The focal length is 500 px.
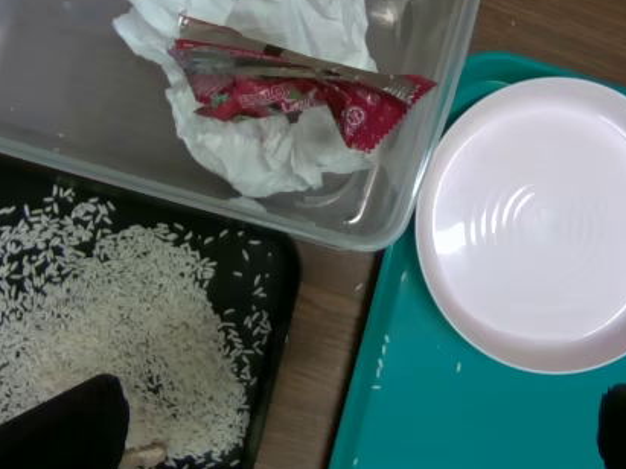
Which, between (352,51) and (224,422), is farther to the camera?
(224,422)

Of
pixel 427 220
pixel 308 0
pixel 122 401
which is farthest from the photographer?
pixel 427 220

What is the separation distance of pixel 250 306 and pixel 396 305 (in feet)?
0.304

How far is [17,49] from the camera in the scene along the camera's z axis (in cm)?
31.7

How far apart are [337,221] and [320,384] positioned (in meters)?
0.105

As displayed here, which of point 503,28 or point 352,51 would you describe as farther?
point 503,28

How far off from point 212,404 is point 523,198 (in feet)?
0.781

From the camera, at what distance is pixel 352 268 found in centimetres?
31.9

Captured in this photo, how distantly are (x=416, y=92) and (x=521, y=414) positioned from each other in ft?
0.771

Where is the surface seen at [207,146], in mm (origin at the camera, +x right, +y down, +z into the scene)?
(-61, -51, 297)

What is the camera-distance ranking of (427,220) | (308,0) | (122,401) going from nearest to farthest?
(122,401), (308,0), (427,220)

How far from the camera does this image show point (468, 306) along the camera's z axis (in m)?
0.314

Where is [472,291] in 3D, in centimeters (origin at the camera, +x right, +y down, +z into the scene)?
(10.4, 3.7, 31.4)

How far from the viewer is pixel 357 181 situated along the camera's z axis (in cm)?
31.2

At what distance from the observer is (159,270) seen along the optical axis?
0.315 m

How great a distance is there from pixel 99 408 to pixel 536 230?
0.292 metres

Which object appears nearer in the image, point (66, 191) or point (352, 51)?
point (352, 51)

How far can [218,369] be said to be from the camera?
0.317 m

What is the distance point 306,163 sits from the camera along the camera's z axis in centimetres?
28.1

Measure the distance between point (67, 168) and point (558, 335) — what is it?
0.313 meters

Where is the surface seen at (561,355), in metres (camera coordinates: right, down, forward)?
(0.162, 0.079, 0.308)

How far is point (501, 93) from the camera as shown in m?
0.295

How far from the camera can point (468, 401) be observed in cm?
31.8
